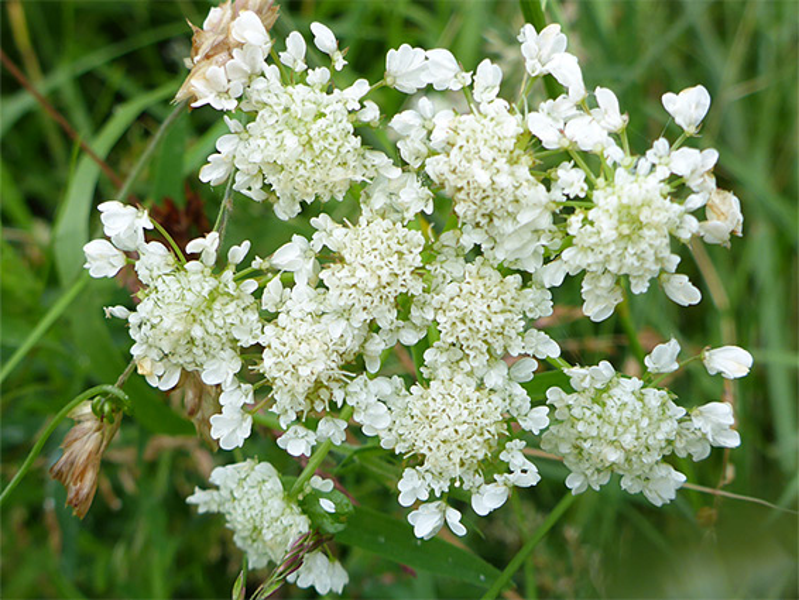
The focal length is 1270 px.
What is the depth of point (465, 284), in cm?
9.0
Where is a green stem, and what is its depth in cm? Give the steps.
Location: (150, 151)
Edges: (116, 199), (184, 100)
Size in the image = √((184 - 116)² + (199 - 100)²) = 120 px
Actual size ≈ 1.0 cm
Distance = focal length × actual size / size in the image = 1270 × 1.0 / 120 = 10.6 cm
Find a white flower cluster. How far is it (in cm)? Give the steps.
Location: (424, 277)
Edges: (85, 249), (751, 362)
Size in the image = √((751 - 85)² + (362 - 249)²) = 676 px
Actual size ≈ 4.8 cm
Distance = focal length × actual size / size in the image = 1270 × 4.8 / 676 = 9.0 cm
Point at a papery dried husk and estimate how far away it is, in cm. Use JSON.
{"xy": [83, 456], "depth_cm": 9.4}
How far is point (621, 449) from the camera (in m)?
0.091
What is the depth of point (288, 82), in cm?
9.2
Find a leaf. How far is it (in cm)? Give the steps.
Location: (88, 182)
Edges: (58, 274), (170, 82)
Size in the image = √((170 - 58)² + (274 - 82)²) = 222 px
Actual size ≈ 2.1 cm
Distance = focal length × actual size / size in the image = 1270 × 2.1 / 222 = 12.0 cm
